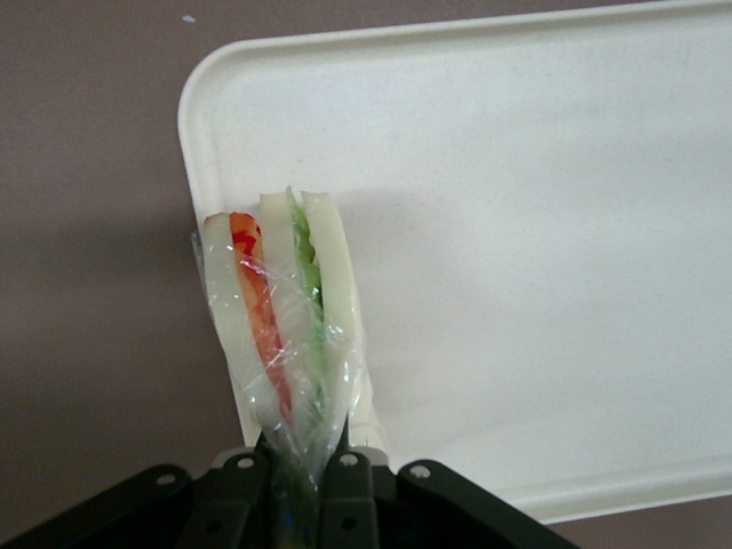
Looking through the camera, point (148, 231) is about 0.210 m away.
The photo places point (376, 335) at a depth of 0.230 m.
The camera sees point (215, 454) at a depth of 0.243 m.
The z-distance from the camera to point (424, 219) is 0.218 m.
